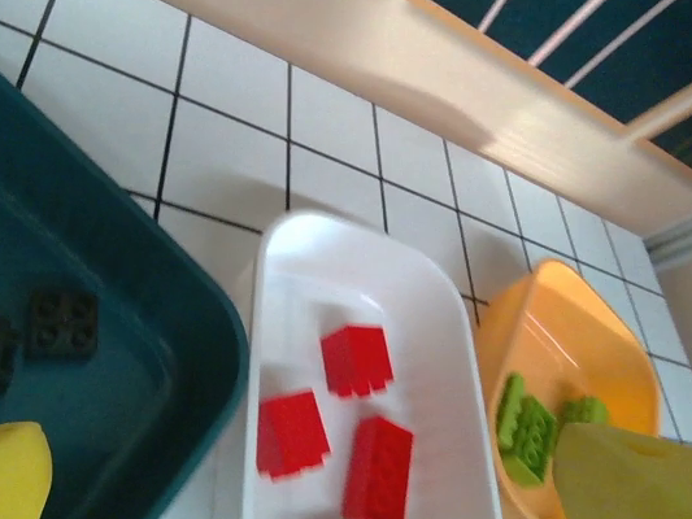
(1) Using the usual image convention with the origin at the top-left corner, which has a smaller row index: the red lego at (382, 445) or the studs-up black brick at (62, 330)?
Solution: the studs-up black brick
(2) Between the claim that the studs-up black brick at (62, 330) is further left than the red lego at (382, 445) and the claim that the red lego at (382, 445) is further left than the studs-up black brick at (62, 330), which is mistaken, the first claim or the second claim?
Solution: the second claim
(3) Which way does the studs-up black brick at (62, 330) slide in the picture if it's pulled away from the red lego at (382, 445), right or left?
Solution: left
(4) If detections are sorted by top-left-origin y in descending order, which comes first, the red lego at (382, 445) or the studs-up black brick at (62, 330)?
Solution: the red lego
